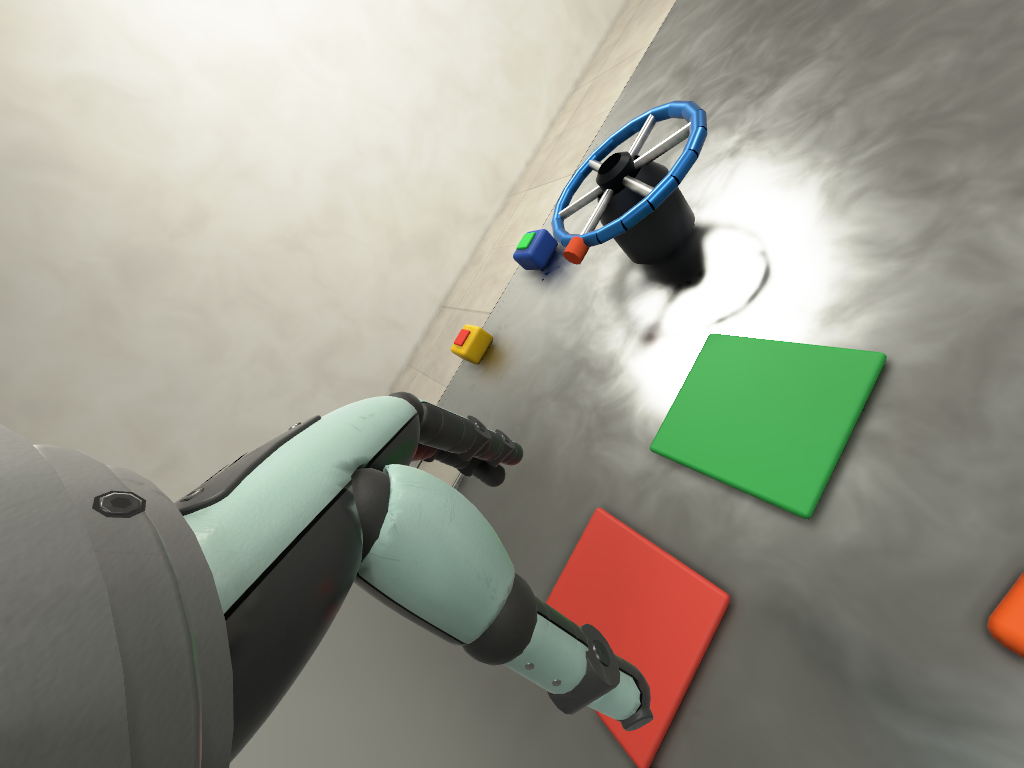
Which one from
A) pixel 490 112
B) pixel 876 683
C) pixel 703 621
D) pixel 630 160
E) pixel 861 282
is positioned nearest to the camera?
pixel 876 683

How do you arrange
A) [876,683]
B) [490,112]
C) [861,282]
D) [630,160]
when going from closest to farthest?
[876,683] → [861,282] → [630,160] → [490,112]

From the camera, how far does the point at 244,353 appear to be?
2703 mm

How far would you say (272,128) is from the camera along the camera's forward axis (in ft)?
8.249

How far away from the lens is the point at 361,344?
122.29 inches

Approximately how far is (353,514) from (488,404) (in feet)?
1.733

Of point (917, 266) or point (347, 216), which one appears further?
point (347, 216)

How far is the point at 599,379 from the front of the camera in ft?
1.486

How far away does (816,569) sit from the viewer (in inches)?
9.56

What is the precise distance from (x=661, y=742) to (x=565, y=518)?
0.584ft

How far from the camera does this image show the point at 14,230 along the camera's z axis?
2044mm

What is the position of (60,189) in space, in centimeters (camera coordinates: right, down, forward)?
(-248.9, -107.2, 209.7)

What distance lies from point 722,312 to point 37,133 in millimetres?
3415

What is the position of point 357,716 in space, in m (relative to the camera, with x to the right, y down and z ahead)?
(-0.194, 0.417, 0.477)

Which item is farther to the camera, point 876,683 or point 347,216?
point 347,216

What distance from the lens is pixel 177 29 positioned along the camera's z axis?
2.196 m

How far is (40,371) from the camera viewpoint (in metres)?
2.206

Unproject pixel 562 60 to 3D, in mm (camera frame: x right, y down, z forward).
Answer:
(463, -2965, 3487)

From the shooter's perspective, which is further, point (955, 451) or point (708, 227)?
point (708, 227)

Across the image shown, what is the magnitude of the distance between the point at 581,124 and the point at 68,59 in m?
3.131

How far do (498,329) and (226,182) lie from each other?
2805 millimetres

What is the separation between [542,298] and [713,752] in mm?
544

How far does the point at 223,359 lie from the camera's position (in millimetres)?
2647
